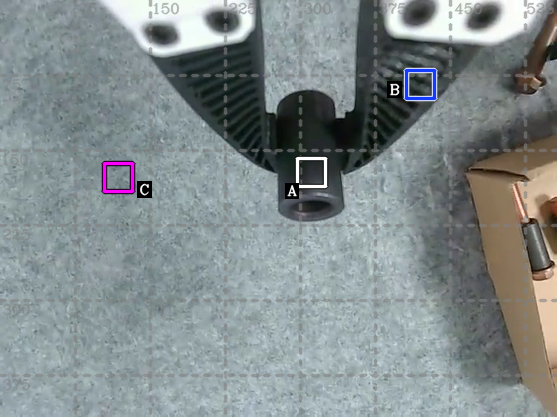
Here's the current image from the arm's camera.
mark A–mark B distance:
4.0 cm
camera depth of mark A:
11.9 cm
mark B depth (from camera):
9.3 cm
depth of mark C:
26.7 cm
